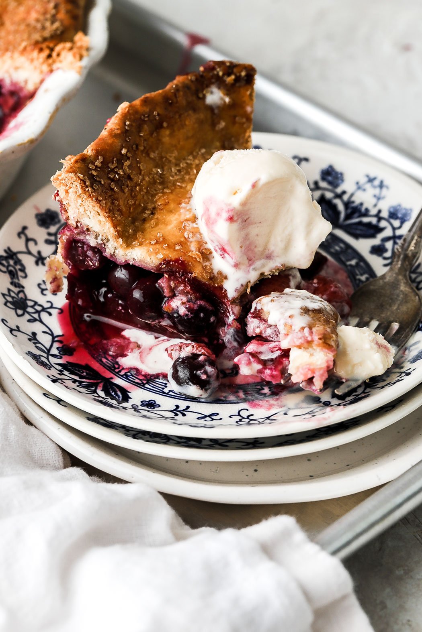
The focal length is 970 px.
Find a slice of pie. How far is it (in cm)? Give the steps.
Location: (153, 208)
Edge pixels: (120, 322), (206, 64)
Span in pixels = √((206 - 120)² + (322 - 64)²) = 272 px
Real span ≈ 9.8 cm
Depth = focal length × real span / span in pixels = 970 × 9.8 / 272 = 34.9 cm
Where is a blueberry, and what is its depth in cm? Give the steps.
Location: (194, 375)
Edge pixels: (169, 371), (219, 380)
Span in pixels = √((219 - 169)² + (380 - 371)²) = 51 px
Real span ≈ 1.7 cm
Depth = focal length × real span / span in pixels = 970 × 1.7 / 51 = 32.3 cm
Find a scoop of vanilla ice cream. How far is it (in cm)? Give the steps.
Location: (256, 215)
Edge pixels: (227, 150), (280, 268)
Span in pixels = √((280 - 227)² + (268 - 150)²) = 129 px
Real span ≈ 4.5 cm
Depth = focal length × real span / span in pixels = 970 × 4.5 / 129 = 33.8 cm
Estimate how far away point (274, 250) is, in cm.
34.2
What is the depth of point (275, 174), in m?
0.33
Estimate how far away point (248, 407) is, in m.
0.32
